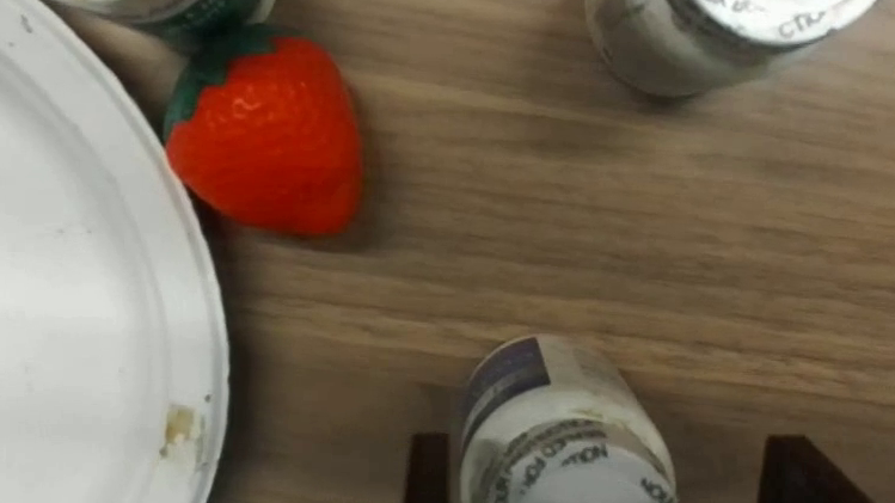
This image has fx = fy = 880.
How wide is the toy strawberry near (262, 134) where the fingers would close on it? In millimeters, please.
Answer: 43 mm
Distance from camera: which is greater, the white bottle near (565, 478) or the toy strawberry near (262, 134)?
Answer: the toy strawberry
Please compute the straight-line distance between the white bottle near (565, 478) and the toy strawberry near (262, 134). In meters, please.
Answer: 0.099 m
